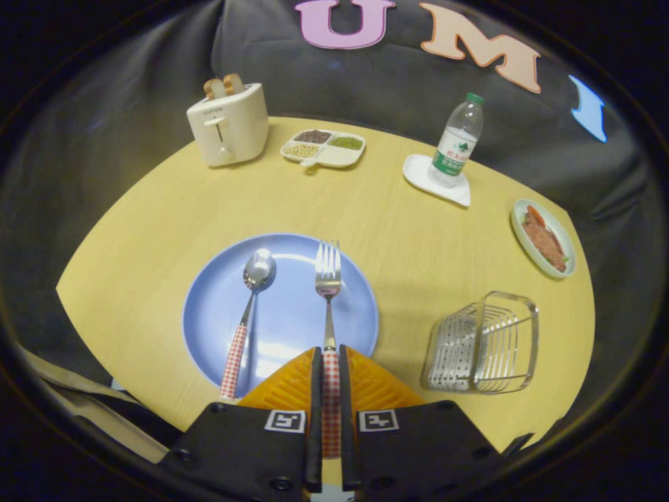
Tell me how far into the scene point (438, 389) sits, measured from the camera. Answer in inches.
6.6 in
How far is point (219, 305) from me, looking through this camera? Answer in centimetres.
23.5 cm
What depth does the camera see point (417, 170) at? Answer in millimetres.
420 mm
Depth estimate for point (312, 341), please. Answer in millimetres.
223 mm
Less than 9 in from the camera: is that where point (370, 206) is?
No
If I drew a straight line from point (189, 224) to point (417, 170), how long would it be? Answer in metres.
0.441 m
